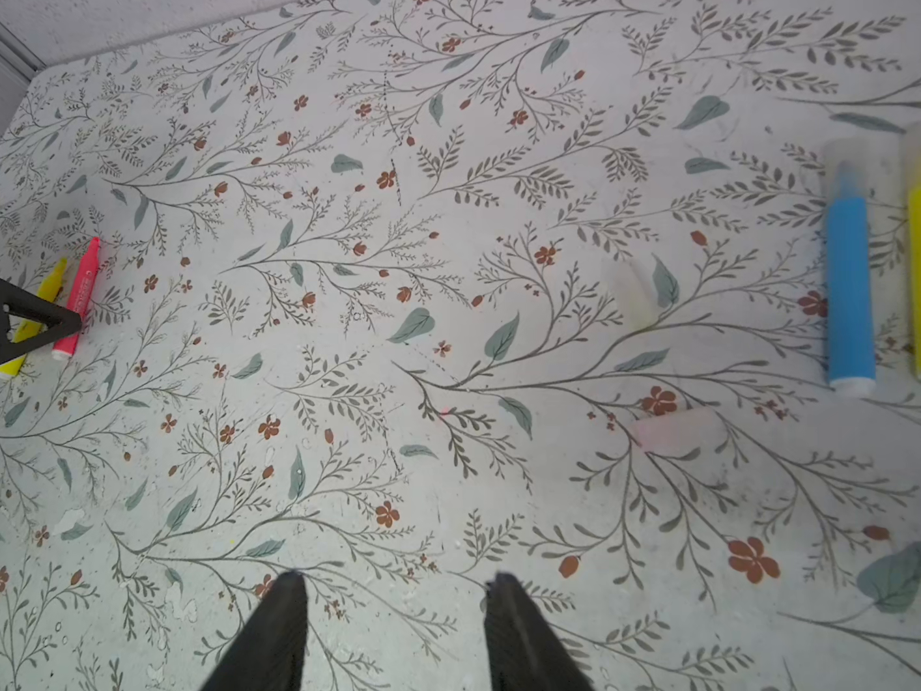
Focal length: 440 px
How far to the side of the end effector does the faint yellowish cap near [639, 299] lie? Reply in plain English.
Roughly 14.4 centimeters right for the faint yellowish cap near [639, 299].
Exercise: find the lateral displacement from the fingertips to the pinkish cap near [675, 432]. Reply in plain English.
About 14.7 centimeters right.
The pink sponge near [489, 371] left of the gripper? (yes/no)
There isn't a pink sponge in this view.
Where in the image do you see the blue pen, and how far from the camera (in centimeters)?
[849, 286], 21.2 centimeters
